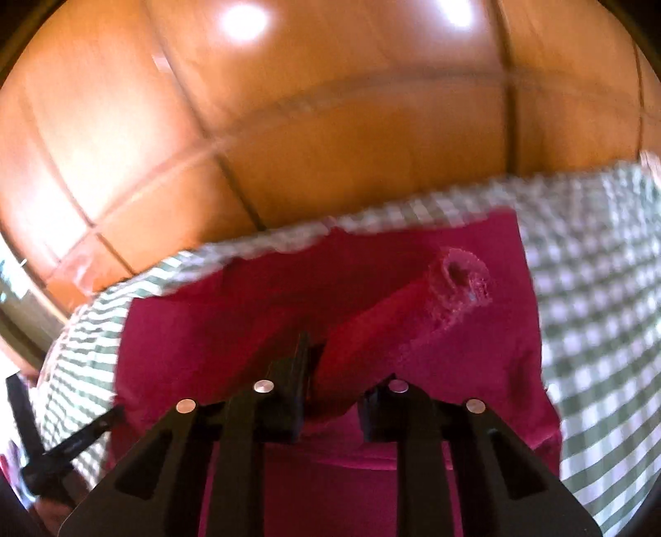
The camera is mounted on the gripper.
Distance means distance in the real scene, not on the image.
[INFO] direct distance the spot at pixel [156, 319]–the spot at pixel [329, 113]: 304 millimeters.
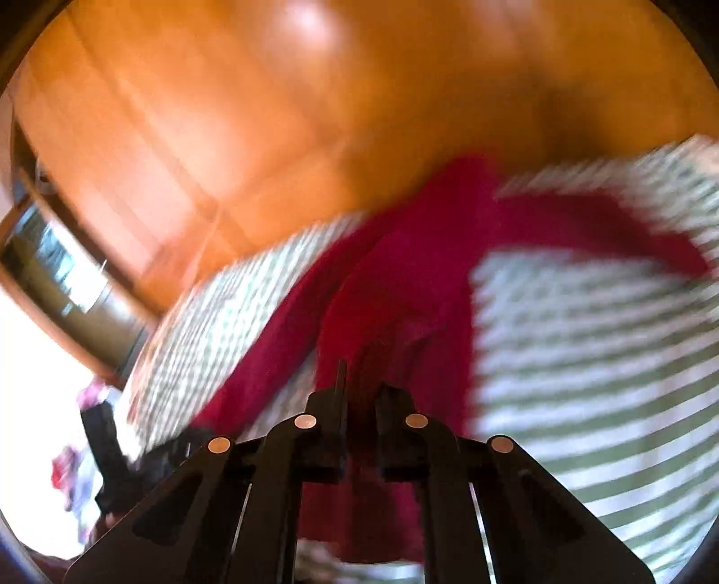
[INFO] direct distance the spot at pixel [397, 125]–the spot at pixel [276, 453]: 516 millimeters.
